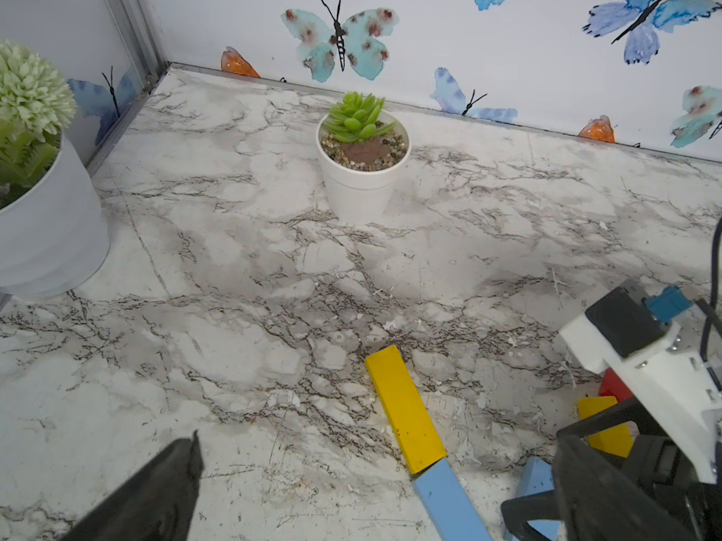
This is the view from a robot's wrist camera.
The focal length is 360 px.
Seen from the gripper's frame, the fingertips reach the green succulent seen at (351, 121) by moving 1.5 cm left, 3.7 cm up and 27.0 cm forward.
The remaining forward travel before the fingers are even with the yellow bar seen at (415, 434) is 13.0 cm.
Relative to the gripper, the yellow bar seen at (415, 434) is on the right.
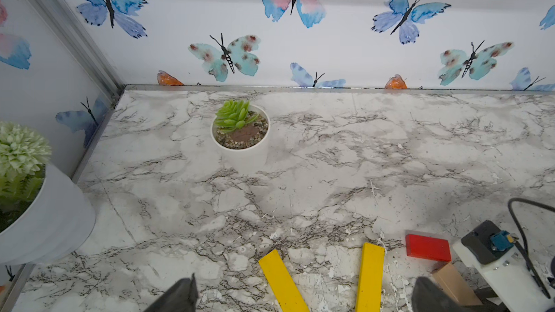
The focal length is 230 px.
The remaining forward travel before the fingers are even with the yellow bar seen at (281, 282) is 14.6 cm.
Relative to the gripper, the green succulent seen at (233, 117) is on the left.
